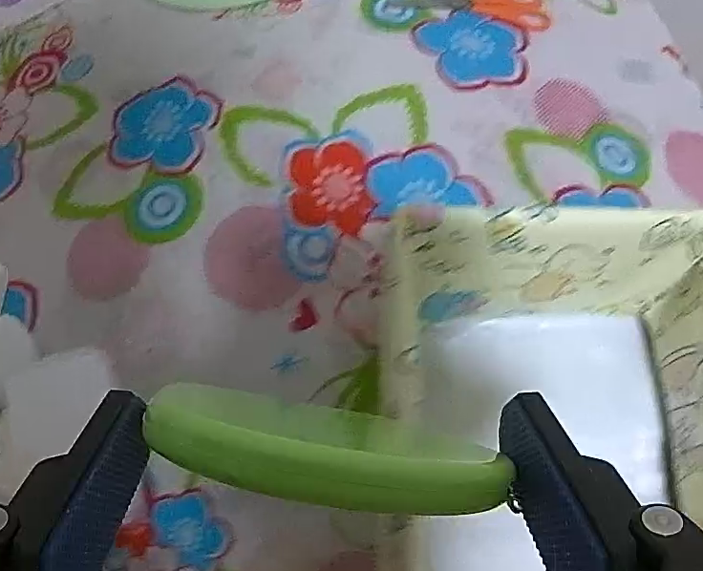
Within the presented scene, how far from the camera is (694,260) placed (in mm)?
230

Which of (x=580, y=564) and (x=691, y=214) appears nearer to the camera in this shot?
(x=580, y=564)

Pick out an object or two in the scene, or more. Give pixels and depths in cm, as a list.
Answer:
- green oblong case (330, 451): 10.0 cm

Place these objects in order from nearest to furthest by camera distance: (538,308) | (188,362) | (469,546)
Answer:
(469,546) → (538,308) → (188,362)

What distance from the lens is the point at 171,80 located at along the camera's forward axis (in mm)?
376

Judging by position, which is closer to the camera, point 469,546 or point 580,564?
point 580,564

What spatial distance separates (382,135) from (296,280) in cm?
10.9

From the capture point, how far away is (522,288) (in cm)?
25.0

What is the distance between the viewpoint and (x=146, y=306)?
0.998 feet

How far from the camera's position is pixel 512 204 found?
1.079 ft

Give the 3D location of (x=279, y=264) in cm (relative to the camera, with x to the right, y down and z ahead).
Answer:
(-3.9, -1.1, 31.5)

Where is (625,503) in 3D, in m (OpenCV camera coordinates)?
(0.042, 0.034, 0.080)

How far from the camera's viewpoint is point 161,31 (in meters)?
0.40

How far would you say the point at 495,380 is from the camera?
275 mm

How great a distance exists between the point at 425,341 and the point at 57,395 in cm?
17.6

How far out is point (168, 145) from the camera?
1.154 ft

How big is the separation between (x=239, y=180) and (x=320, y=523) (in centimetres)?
19.7

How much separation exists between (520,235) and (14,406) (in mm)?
236
